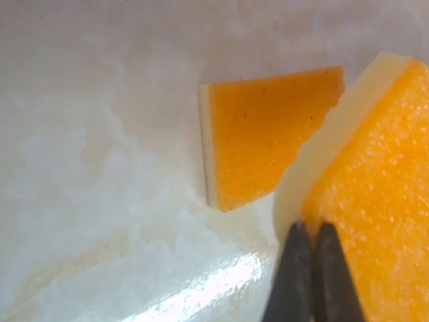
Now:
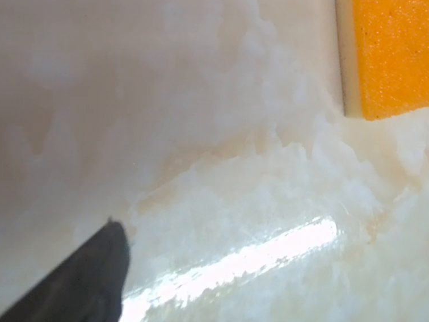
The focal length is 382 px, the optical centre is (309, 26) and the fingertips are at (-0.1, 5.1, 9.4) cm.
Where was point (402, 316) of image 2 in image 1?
out of view
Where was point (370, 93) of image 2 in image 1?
[225, 188]
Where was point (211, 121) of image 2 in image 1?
[73, 235]
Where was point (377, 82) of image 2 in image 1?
[231, 178]
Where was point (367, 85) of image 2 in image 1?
[222, 181]
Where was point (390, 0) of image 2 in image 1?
[244, 104]
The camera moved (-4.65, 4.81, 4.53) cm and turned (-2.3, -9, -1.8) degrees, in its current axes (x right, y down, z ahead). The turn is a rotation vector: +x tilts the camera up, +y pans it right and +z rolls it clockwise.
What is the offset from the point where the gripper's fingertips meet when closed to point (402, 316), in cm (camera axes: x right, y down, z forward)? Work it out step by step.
Match in image 1: out of view, so can't triangulate
Depth by eye ≈ 20.8 cm
Right of the camera ≈ 5.1 cm
Down from the camera ≈ 14.8 cm
From the fingertips = (right, down, depth) - fingertips = (5.1, 14.8, 20.8) - (-0.1, 5.1, 9.4) = (5.2, 9.7, 11.4) cm
Between the fingers? no
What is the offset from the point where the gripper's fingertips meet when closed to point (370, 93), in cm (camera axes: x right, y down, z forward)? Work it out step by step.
Match in image 1: (225, 188)
Lens distortion: small
Without the rotation = (225, 188) rotated by (2.3, 9, 1.8) degrees = (283, 165)
Disparity in x = 283 - 370 = -87 px
Pixels from centre = 283 - 309 = -26 px
Depth = (focal length · move right - pixels from centre · move ahead) / disparity = (382 · (-4.65) - (-26) · 4.53) / (-87) = (-1776.3 - (-117.78)) / (-87) = -1658.52 / (-87) = 19.1 cm
Right of the camera ≈ 3.1 cm
Down from the camera ≈ 3.1 cm
From the fingertips = (right, down, depth) - fingertips = (3.1, 3.1, 19.1) - (-0.1, 5.1, 9.4) = (3.2, -2.0, 9.7) cm
Between the fingers? no
